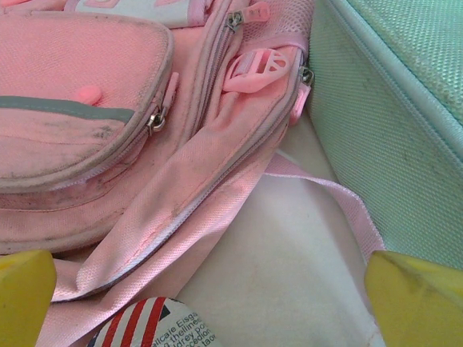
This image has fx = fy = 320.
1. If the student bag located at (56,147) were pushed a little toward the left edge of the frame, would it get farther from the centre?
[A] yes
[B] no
A
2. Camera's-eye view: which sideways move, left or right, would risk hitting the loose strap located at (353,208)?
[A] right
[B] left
A
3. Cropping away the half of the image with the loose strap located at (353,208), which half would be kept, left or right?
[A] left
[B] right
A
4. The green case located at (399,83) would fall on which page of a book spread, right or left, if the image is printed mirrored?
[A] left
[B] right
A
